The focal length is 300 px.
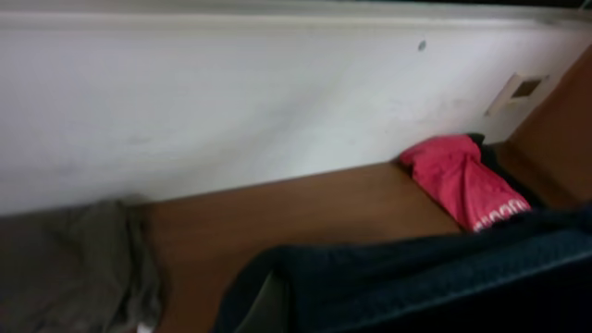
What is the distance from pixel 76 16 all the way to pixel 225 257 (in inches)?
17.07

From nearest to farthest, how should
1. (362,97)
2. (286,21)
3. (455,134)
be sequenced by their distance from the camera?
(286,21) < (362,97) < (455,134)

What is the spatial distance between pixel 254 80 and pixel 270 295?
1.569ft

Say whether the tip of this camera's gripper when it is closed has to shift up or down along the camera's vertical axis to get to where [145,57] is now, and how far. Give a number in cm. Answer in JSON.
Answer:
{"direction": "up", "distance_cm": 18.8}

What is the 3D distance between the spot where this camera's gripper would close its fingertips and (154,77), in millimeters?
441

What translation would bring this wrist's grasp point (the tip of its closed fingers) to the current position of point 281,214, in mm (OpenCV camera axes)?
(-32, 69, 565)

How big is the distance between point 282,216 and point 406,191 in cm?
33.5

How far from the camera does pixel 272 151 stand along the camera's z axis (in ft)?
2.125

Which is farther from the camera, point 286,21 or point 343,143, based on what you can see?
point 343,143

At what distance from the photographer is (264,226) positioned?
2.071 feet

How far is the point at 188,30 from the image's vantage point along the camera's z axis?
41.7 centimetres

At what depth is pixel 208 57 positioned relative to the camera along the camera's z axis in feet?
1.487

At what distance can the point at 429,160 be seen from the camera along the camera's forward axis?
0.794m

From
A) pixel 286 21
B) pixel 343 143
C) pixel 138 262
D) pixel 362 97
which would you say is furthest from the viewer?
pixel 343 143

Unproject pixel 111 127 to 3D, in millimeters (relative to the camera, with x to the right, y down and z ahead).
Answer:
(-297, -64, 477)

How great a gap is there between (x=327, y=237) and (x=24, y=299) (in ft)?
1.663

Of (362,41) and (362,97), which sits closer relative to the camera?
(362,41)

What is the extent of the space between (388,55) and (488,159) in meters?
0.504

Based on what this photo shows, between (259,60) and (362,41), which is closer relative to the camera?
(259,60)

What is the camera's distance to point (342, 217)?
0.679 m

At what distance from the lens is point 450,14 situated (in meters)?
0.576

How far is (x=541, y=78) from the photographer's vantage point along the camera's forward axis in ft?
2.649

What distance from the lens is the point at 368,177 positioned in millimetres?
784

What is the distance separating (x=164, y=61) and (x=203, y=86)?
69 mm

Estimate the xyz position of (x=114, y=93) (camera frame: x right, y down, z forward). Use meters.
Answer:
(-0.271, -0.109, 0.442)

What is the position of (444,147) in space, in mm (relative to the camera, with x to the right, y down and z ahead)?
(395, -52, 801)

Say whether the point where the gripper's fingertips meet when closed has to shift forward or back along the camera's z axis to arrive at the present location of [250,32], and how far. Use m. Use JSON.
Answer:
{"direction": "forward", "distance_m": 0.354}
